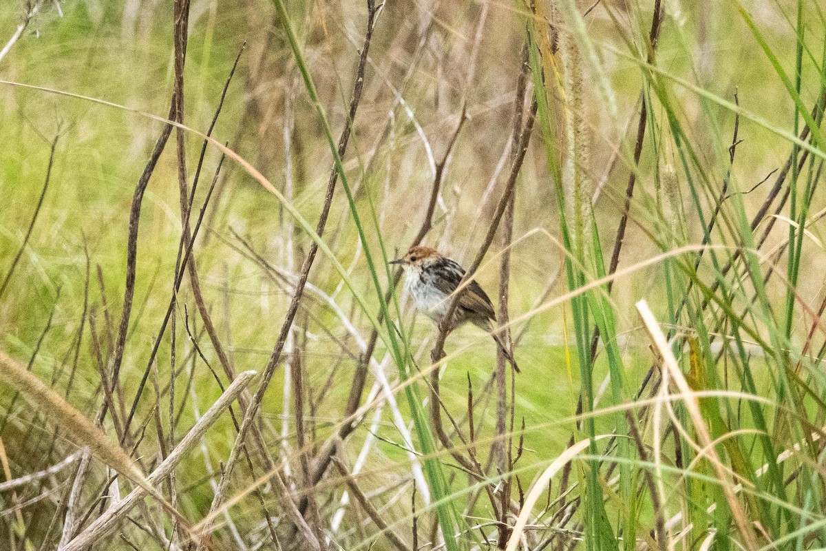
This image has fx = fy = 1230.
The distance between the camera and the bird at column 440, row 290 comes out to 92.5 cm.
Straight-line distance, the bird at column 440, row 290 to the point at column 59, row 244: 28.9 cm.
The distance between the lens and the point at column 117, row 86 is 107.5 cm.
Weighing the point at column 124, row 142 against the point at column 568, row 202 for camera distance, the nearer is the point at column 568, row 202.
The depth of the point at column 59, row 244 is 92.8 cm.
